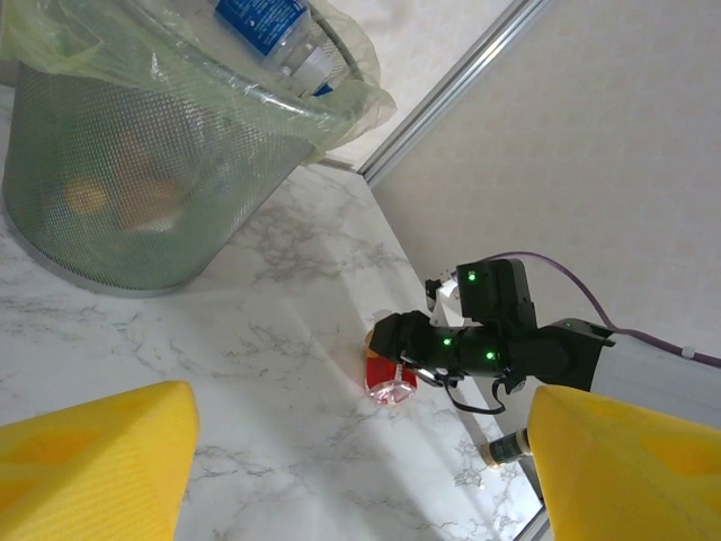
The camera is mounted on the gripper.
[INFO] deeper object, point <463, 468> vs the bin near <113, 192>: Point <463, 468>.
[INFO] deeper object, point <392, 246> vs point <510, 387>: Point <392, 246>.
[INFO] deeper object, point <268, 351> vs point <509, 21>: Point <509, 21>.
